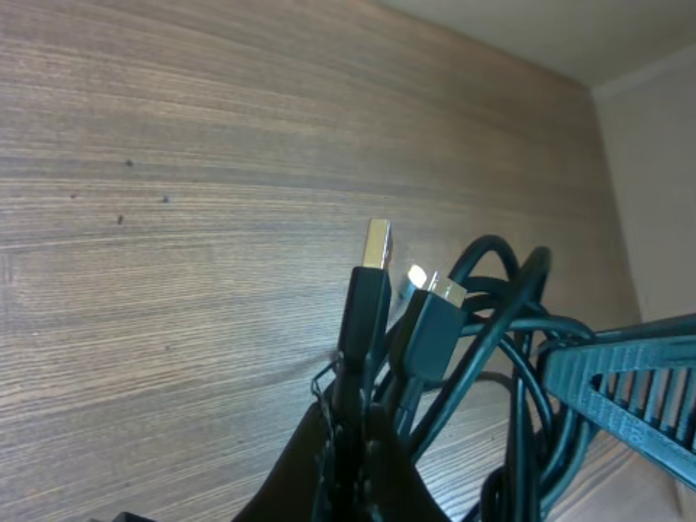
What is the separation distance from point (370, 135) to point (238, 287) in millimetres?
227

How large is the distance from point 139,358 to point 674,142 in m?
0.872

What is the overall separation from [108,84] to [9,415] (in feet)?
0.766

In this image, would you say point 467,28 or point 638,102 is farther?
point 638,102

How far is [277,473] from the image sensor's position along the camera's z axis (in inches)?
2.57

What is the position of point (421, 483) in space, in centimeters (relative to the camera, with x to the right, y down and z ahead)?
(1.0, 3.0, 6.4)

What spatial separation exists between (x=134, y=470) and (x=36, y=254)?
0.155 m

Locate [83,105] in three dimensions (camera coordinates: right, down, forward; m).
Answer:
(-0.188, -0.111, 0.333)

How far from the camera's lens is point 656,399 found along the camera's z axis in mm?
151

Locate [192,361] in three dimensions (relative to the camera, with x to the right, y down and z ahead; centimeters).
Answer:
(-11.5, 7.4, 34.7)

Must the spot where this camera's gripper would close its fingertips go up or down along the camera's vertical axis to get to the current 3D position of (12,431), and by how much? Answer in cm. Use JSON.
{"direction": "down", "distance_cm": 6.7}

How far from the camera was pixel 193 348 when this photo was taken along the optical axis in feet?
1.147

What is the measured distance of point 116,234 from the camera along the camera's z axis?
33.2 cm

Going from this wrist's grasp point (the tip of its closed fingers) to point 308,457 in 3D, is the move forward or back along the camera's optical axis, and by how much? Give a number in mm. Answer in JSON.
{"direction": "back", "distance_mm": 25}

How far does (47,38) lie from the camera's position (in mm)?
326

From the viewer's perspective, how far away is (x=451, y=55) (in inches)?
24.37

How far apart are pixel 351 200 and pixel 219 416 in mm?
234

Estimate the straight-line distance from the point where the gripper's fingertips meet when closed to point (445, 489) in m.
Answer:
0.443

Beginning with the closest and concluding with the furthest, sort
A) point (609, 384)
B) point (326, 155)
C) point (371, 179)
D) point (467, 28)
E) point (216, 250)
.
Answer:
1. point (609, 384)
2. point (216, 250)
3. point (326, 155)
4. point (371, 179)
5. point (467, 28)

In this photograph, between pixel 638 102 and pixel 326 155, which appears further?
pixel 638 102

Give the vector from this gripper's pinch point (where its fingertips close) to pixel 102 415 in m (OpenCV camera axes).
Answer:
(-0.160, 0.067, 0.211)

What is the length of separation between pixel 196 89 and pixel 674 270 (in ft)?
2.642

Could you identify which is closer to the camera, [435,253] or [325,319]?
[325,319]

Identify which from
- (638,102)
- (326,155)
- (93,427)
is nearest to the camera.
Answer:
(93,427)

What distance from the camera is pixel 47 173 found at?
312 millimetres

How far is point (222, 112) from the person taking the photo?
399 mm

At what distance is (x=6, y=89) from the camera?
0.306 metres
